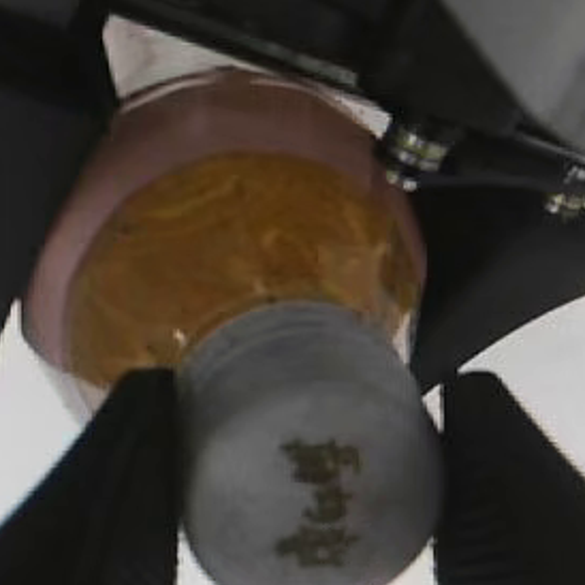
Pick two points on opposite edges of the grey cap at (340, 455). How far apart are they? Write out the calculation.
Real size ≈ 2.6 cm
Edge pixels: (187, 462), (439, 451)
Size in the image = √((439 − 187)² + (462 − 451)²) = 252 px
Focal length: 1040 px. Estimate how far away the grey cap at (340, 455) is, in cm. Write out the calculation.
Depth = focal length × real size / size in the image = 1040 × 2.6 / 252 = 10.7 cm
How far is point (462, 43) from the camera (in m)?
0.116
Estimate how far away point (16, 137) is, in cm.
12.8
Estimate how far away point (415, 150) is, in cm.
13.4
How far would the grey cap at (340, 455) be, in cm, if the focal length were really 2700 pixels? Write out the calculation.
Depth = focal length × real size / size in the image = 2700 × 2.6 / 252 = 27.9 cm
